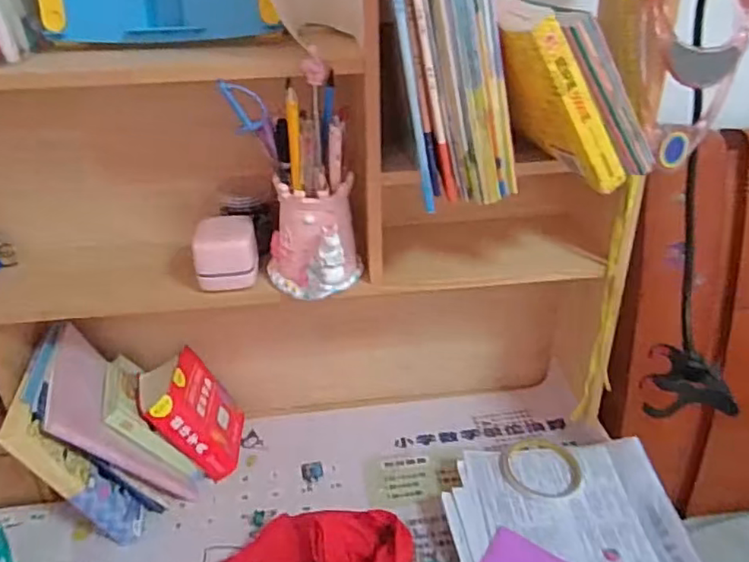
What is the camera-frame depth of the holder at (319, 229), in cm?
56.7
